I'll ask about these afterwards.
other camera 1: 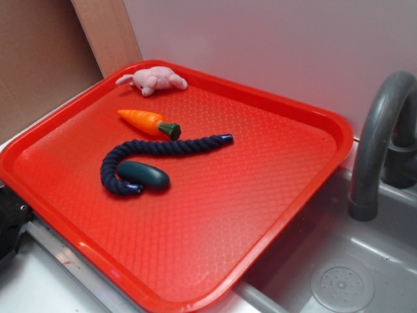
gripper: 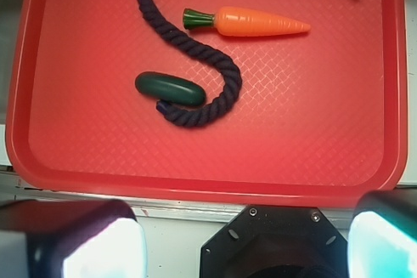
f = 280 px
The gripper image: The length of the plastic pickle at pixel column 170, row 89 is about 3 inches.
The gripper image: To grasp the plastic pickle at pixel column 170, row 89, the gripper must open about 1 inch.
